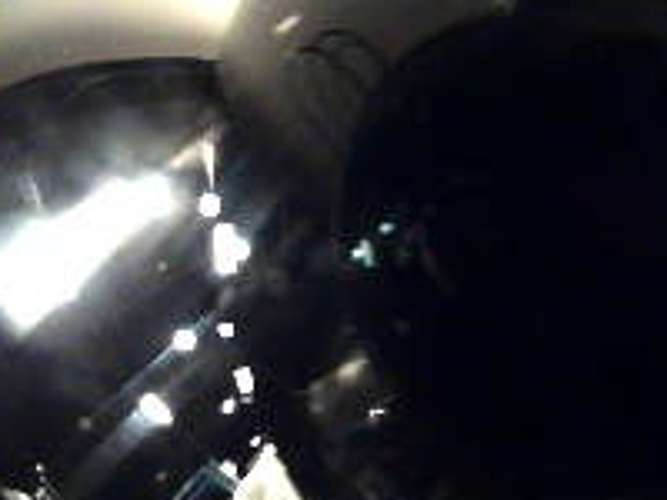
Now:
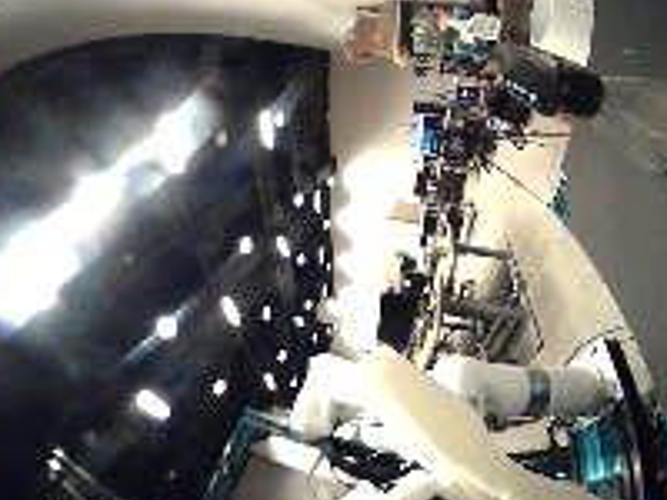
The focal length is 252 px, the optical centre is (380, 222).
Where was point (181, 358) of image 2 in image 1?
[196, 372]
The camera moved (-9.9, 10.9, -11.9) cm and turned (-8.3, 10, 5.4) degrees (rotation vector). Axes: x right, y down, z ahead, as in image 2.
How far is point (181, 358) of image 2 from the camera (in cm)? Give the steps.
Match in image 1: (196, 372)
Lens distortion: too large to triangulate
Estimated depth ≈ 271.5 cm
